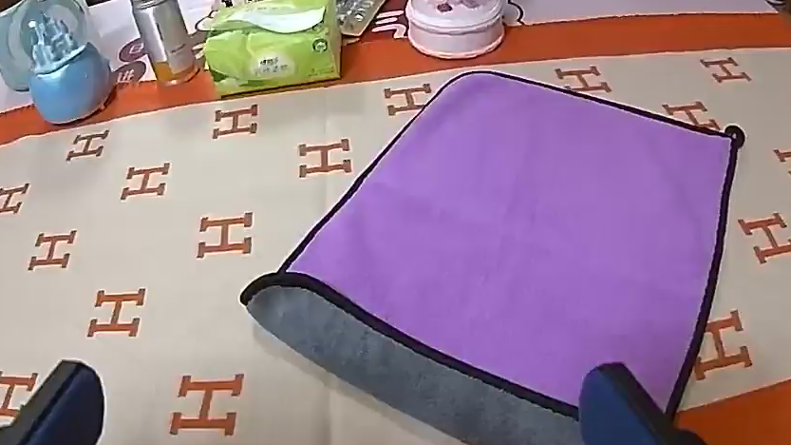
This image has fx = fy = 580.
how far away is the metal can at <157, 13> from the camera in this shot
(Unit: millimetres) 594 millimetres
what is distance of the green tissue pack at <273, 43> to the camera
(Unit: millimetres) 563 millimetres
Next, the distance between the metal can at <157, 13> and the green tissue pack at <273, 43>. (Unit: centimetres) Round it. 15 centimetres
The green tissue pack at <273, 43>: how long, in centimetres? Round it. 14 centimetres
